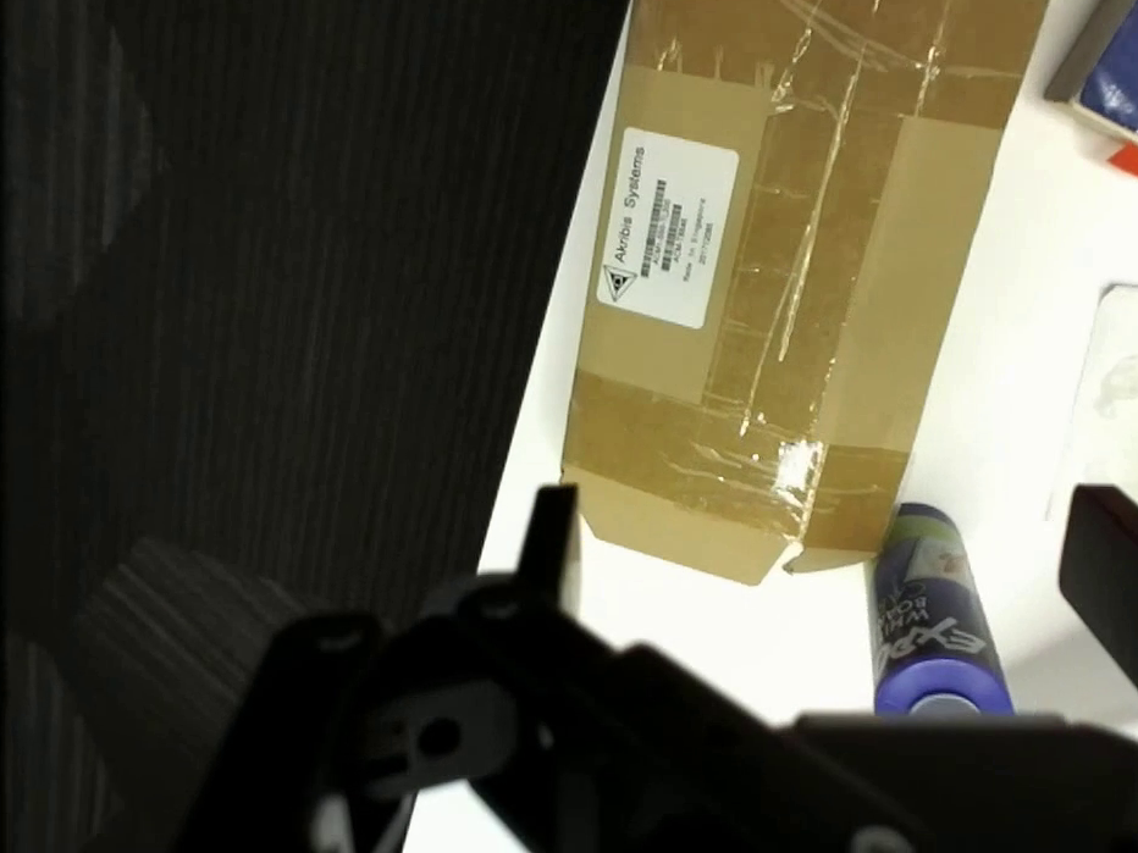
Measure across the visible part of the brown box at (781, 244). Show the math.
Real size ≈ 15.7 cm
Opposite edges: (598, 191), (954, 295)
Size in pixels = √((954 − 598)² + (295 − 191)²) = 371 px
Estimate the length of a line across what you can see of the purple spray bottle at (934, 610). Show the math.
Real size ≈ 4.5 cm
Opposite edges: (868, 614), (982, 608)
Size in pixels = √((982 − 868)² + (614 − 608)²) = 114 px
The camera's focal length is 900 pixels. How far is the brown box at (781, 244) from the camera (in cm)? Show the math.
Depth = focal length × real size ÷ size in pixels = 900 × 15.7 ÷ 371 = 38.1 cm
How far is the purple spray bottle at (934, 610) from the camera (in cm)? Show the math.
Depth = focal length × real size ÷ size in pixels = 900 × 4.5 ÷ 114 = 35.5 cm
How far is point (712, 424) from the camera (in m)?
0.420
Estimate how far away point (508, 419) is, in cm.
136.5
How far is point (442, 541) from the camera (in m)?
1.461
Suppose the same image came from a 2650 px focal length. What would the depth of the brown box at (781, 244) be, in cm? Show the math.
Depth = focal length × real size ÷ size in pixels = 2650 × 15.7 ÷ 371 = 112.1 cm
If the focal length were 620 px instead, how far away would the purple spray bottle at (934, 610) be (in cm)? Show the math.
Depth = focal length × real size ÷ size in pixels = 620 × 4.5 ÷ 114 = 24.5 cm
